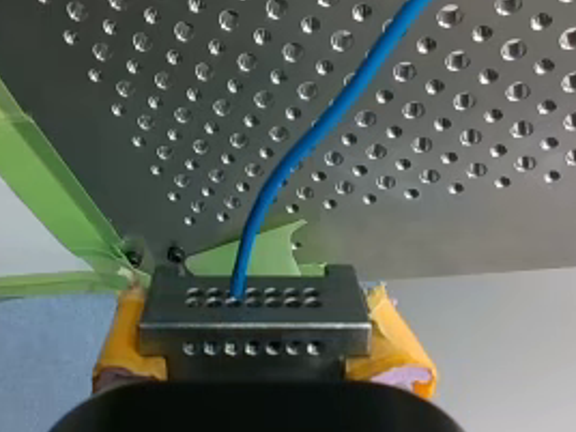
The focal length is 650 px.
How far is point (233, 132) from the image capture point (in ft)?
0.990

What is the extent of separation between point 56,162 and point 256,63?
0.434 feet

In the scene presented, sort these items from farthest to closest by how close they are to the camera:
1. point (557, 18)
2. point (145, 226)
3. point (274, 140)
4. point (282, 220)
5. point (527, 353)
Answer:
point (527, 353) > point (145, 226) > point (282, 220) > point (274, 140) > point (557, 18)

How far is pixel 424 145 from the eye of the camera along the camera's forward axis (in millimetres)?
296

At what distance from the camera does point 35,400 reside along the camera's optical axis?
52.6 cm

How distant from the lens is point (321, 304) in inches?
4.63

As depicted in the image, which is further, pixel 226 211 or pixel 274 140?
pixel 226 211

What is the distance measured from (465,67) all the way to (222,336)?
187 mm

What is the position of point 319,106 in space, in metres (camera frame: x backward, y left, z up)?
(-0.284, -0.013, 0.048)

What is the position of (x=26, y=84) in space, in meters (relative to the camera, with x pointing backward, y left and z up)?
(-0.296, 0.122, 0.061)

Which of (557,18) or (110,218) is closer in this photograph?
(557,18)

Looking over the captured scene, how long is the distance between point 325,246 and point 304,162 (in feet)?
0.212

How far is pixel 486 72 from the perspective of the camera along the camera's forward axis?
261 mm

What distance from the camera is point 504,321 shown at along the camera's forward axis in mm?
400

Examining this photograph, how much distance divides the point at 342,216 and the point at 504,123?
92 millimetres

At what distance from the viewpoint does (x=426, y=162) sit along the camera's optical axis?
300mm

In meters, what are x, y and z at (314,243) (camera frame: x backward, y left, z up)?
(-0.357, -0.015, -0.015)

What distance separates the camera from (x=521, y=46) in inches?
9.85

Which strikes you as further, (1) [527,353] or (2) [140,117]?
(1) [527,353]

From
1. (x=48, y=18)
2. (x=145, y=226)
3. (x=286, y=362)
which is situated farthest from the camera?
(x=145, y=226)

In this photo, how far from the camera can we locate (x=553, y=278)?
0.357m

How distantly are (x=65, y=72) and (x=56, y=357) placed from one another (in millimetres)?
287

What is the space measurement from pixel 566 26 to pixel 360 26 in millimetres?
73
